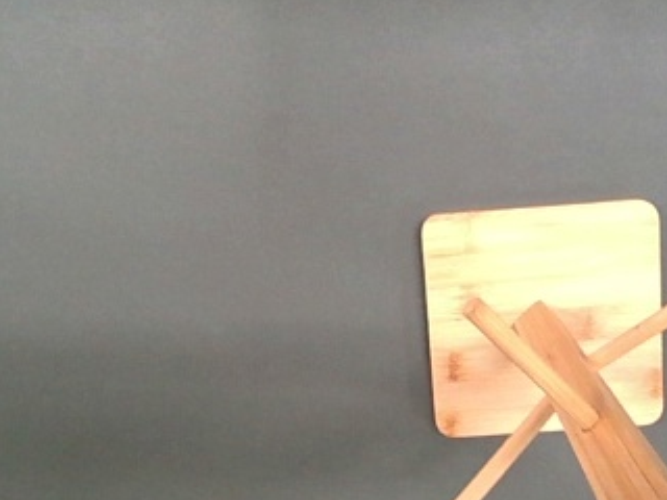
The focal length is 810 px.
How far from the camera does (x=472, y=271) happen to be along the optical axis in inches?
21.91

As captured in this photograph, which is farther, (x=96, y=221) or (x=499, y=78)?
(x=96, y=221)

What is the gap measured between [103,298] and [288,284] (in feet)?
0.45

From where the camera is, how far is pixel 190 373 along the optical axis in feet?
1.96

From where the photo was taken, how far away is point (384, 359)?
58.3 centimetres

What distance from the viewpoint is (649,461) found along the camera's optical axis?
0.952 ft

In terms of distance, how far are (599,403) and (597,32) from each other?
286 millimetres

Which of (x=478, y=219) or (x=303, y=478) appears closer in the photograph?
(x=478, y=219)

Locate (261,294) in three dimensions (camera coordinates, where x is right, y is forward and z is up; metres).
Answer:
(-0.051, 0.584, -0.032)

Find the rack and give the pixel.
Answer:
(572, 382)

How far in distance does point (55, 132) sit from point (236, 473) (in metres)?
0.28

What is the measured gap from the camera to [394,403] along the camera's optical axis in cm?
58.8

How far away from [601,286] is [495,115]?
0.14 metres

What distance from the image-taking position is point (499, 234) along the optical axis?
55.1 cm

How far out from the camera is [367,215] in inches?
22.36

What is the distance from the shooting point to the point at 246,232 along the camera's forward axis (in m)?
0.58

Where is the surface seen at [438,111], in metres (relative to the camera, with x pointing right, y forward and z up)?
(0.073, 0.553, 0.095)

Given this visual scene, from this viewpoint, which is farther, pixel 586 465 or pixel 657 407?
pixel 657 407
